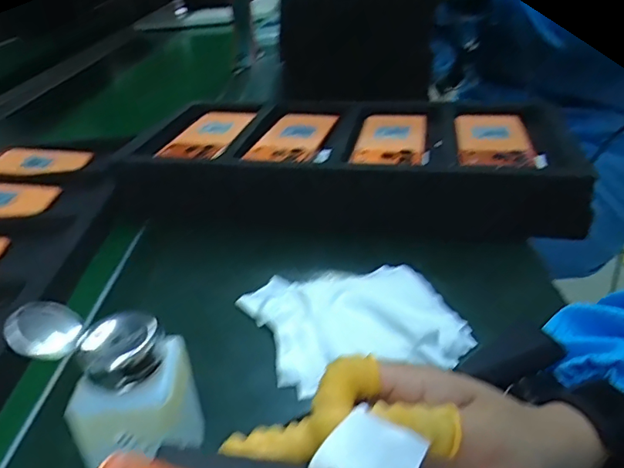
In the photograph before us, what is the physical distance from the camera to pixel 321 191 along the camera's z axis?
1.762 ft

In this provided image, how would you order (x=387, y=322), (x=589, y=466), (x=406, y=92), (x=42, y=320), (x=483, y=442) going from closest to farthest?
1. (x=483, y=442)
2. (x=589, y=466)
3. (x=42, y=320)
4. (x=387, y=322)
5. (x=406, y=92)

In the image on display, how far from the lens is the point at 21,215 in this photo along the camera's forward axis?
1.978 ft

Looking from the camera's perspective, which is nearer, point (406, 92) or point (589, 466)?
point (589, 466)

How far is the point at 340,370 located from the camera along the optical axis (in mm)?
215

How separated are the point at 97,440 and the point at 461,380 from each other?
7.03 inches

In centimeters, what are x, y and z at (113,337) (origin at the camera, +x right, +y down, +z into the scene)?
(-10.0, 5.2, 26.6)

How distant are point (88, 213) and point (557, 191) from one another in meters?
0.475

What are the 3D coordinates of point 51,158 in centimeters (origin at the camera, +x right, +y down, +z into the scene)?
(-35.0, -10.1, 71.0)

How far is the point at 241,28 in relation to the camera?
3.979 ft

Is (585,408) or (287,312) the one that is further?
(287,312)

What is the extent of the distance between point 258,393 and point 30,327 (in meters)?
0.158

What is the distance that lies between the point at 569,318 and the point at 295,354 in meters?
0.182

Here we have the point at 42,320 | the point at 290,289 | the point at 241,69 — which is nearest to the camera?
the point at 42,320

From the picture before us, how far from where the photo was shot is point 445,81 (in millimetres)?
2015

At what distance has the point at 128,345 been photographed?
0.262 metres

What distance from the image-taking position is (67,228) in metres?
0.534

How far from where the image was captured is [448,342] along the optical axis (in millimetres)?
377

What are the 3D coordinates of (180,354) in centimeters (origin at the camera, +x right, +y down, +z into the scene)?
(-7.3, 6.7, 29.3)

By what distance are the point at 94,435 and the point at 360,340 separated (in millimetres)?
190

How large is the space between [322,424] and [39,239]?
17.33 inches

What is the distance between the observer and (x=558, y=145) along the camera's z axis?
548 millimetres
